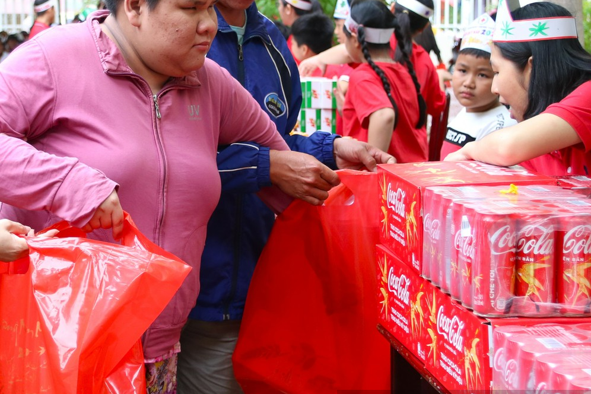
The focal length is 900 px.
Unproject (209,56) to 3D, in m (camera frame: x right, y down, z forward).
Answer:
(-0.24, -0.39, 2.48)

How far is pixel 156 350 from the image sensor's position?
6.96 feet

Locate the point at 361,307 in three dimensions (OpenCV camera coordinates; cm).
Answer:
(17, 29, 245)

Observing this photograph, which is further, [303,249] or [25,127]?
[303,249]

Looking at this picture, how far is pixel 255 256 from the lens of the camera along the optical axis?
2.55 meters

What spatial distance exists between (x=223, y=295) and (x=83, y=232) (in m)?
0.57

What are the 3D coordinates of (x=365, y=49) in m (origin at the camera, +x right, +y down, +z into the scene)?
(0.35, -0.73, 4.50)

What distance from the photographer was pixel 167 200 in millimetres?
2029

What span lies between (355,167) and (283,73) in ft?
1.22

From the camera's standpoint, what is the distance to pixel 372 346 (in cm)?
245

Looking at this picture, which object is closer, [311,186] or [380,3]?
[311,186]

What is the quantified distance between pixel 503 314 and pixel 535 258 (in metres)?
0.12

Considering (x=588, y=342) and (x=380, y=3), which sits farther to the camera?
(x=380, y=3)

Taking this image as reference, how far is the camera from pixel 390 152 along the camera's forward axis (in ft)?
14.1

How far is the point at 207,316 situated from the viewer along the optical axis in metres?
2.38

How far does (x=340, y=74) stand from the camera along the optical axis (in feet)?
15.5

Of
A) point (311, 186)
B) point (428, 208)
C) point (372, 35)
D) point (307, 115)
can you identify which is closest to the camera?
point (428, 208)

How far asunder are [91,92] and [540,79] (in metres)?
1.32

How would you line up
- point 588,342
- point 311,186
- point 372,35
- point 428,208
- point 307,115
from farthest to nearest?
point 307,115 → point 372,35 → point 311,186 → point 428,208 → point 588,342

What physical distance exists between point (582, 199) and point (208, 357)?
1.07 meters

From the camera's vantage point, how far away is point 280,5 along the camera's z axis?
23.7 feet

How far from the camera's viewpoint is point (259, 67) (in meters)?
2.60

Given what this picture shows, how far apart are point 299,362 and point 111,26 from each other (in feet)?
3.30
